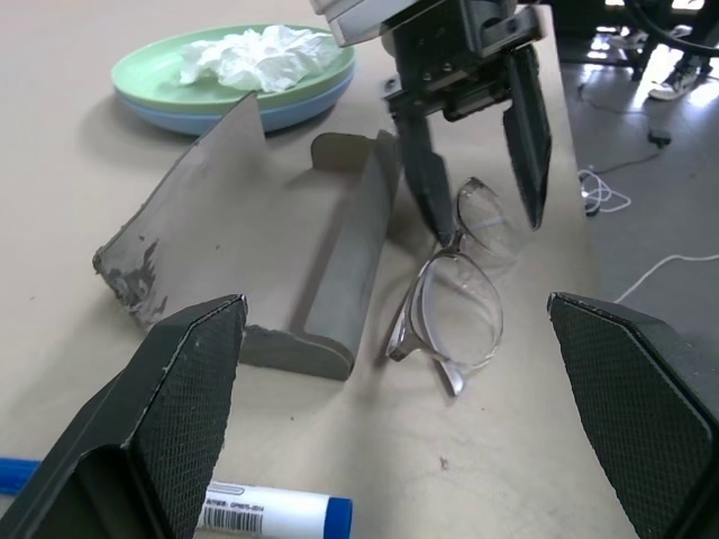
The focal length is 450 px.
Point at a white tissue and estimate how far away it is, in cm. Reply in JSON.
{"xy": [271, 61], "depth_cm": 28.8}
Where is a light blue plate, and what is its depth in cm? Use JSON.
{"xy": [283, 117], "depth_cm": 26.6}
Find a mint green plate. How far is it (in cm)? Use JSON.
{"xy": [146, 75], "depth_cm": 31.6}
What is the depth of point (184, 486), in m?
0.068
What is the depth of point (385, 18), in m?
0.167
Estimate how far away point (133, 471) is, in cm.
5.6
